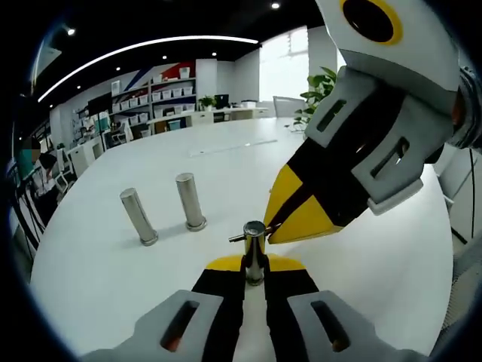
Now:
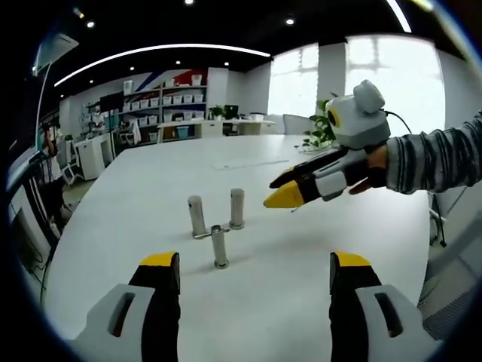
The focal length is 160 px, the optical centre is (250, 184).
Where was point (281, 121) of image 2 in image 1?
[272, 105]
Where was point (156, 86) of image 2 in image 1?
[144, 83]
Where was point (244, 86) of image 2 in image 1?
[233, 75]
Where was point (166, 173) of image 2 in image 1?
[137, 167]
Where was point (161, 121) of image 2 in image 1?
[152, 118]
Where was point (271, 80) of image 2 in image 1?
[261, 66]
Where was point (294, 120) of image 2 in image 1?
[285, 102]
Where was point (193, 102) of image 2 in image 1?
[183, 96]
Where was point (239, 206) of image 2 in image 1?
[191, 195]
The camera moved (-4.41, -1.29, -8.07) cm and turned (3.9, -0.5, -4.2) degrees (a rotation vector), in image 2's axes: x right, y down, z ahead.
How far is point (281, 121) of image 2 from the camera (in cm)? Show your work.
Same point in image 1: (272, 105)
Lens distortion: too large to triangulate
Depth ~ 374.9 cm
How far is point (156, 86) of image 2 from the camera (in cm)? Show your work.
Same point in image 1: (144, 83)
Lens distortion: too large to triangulate
Depth ~ 370.6 cm
